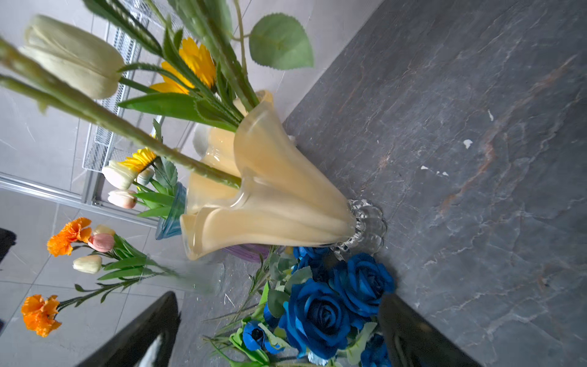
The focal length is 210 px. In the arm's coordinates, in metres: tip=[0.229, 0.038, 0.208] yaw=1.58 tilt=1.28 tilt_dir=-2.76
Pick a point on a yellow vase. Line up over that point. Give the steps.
Yellow vase: pixel (288, 208)
Going straight down, the gripper lands at: (441, 327)
Gap right in the image ≈ -0.034 m
Gap up in the image ≈ 0.073 m
Image right, in the arm's axes = (cos(yaw), sin(yaw)) = (cos(1.58), sin(1.58)) = (-0.009, 1.000)
Image up, in the arm's axes = (-sin(yaw), cos(yaw)) = (-1.000, -0.009)
Move = gap right × image right + gap up × image up = -0.034 × (-0.009, 1.000) + 0.073 × (-1.000, -0.009) = (-0.073, -0.035) m
Goal = tip + move = (0.229, 0.038) + (-0.073, -0.035) = (0.156, 0.003) m
Length of the move = √((-0.073)² + (-0.035)²) = 0.081 m
Lined up before the move (within 0.02 m)? 0.081 ≥ 0.02, so no
